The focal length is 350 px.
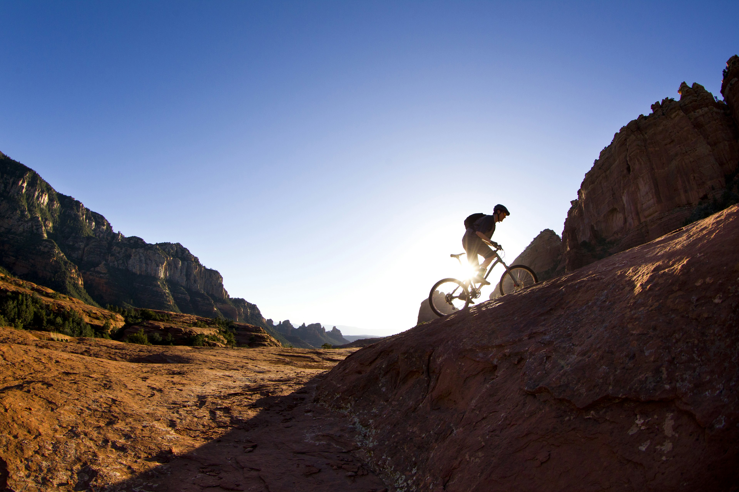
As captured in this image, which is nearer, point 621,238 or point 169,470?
point 169,470

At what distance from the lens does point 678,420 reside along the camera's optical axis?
2.51 m

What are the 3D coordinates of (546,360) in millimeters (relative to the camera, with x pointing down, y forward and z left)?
(1256, 3787, -1941)

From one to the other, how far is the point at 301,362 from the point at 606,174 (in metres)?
65.9

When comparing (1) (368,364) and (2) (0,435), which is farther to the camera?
(1) (368,364)

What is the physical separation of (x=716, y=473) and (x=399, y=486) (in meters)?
2.81

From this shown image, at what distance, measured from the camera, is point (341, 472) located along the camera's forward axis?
4176 millimetres

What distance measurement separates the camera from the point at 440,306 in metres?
9.53

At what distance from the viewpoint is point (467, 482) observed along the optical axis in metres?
3.26

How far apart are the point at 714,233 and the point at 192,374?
9270 millimetres

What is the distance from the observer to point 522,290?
604 cm

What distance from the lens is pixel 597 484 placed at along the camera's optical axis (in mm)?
2650

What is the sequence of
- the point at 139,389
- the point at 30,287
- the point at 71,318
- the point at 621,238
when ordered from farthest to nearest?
the point at 621,238 > the point at 30,287 > the point at 71,318 > the point at 139,389

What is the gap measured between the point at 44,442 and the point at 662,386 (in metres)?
6.07

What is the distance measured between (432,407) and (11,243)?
110772 mm

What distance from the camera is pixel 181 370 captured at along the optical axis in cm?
823

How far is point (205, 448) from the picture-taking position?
178 inches

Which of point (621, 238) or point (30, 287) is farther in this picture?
point (621, 238)

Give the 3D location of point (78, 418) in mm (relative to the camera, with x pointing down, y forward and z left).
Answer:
(2226, 4449, 3740)

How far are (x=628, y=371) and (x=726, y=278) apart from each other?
43.3 inches

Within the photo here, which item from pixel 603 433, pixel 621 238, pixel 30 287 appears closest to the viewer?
pixel 603 433

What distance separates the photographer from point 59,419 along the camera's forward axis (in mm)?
4305

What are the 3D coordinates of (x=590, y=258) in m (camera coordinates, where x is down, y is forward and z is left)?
(2.03, 55.56, -35.50)
